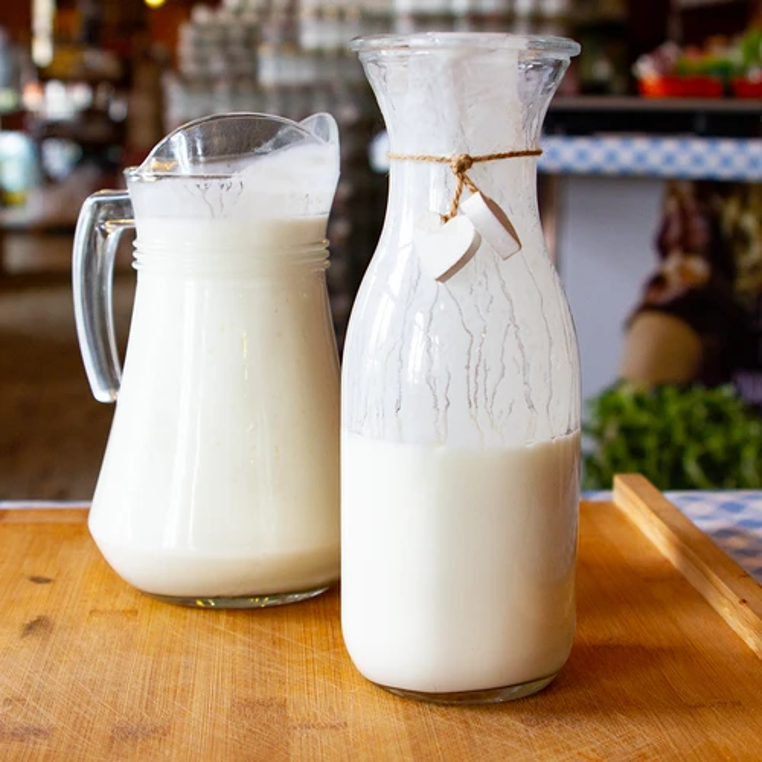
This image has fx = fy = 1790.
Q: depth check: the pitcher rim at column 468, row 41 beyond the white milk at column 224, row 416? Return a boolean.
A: False
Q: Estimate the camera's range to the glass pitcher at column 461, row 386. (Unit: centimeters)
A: Close to 69.6 cm.
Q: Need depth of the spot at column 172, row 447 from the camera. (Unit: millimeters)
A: Roughly 816 mm from the viewpoint.
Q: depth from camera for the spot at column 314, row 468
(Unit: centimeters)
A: It's about 82.6 cm away.
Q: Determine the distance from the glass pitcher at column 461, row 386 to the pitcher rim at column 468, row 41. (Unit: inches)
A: Approximately 5.2 in.
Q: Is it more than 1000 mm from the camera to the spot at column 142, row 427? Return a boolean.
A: False
